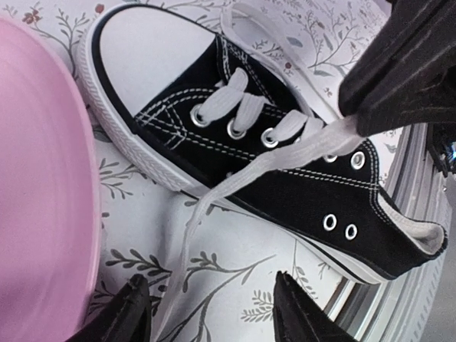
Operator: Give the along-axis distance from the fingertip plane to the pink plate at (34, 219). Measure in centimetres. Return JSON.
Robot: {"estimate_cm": 0.9}
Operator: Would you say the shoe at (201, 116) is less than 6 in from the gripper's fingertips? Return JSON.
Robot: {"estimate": true}
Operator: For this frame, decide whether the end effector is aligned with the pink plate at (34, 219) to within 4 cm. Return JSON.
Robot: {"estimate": false}
